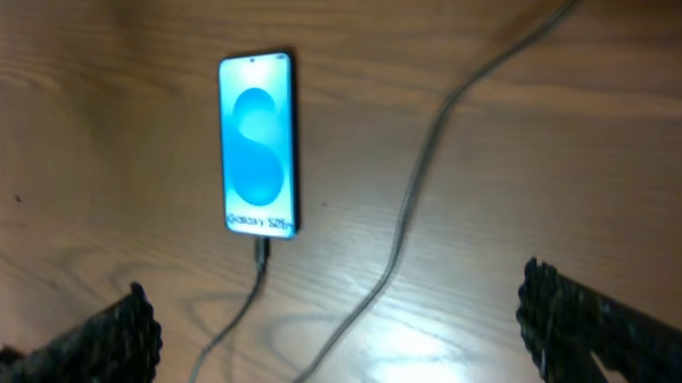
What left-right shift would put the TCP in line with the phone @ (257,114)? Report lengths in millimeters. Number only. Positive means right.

-59

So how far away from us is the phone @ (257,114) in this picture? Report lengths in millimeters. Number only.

316

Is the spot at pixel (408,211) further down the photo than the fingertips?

no

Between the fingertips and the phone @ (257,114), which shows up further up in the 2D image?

the phone @ (257,114)

